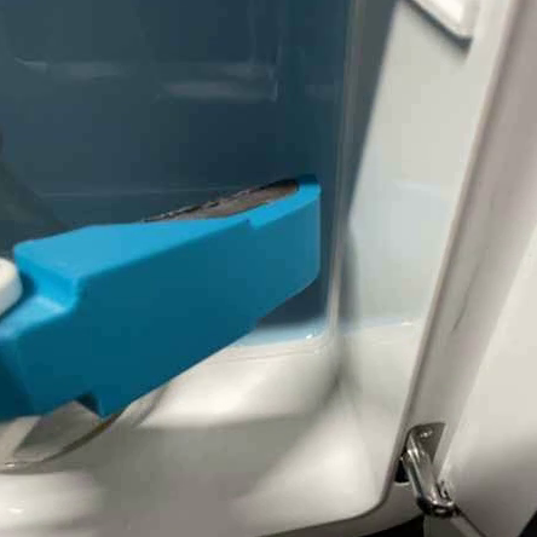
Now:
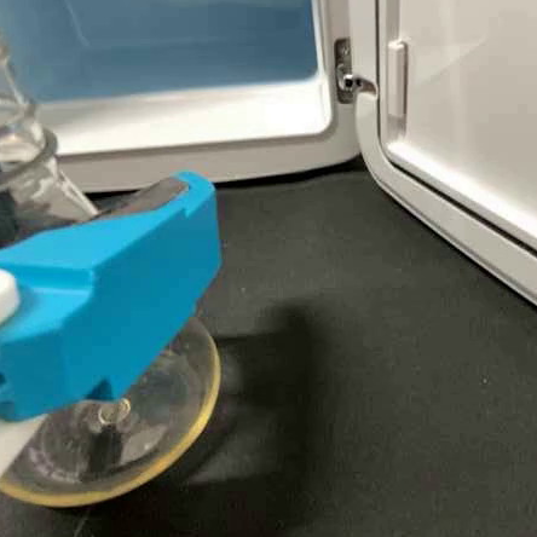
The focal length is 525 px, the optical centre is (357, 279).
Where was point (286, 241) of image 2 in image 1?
out of view
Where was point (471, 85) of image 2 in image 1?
out of view
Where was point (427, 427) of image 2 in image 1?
out of view
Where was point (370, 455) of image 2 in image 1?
out of view
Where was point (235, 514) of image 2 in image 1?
out of view
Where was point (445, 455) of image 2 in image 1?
out of view
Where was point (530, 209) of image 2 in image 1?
out of view
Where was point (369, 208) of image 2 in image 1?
out of view
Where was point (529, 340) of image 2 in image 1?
out of view
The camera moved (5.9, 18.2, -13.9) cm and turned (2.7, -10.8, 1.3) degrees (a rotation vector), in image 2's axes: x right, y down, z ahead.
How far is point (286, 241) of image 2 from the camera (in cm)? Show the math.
Same point in image 1: out of view, so can't triangulate
Depth by eye ≈ 28.5 cm
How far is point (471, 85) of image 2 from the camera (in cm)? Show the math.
Same point in image 1: out of view, so can't triangulate
Depth by eye ≈ 21.9 cm
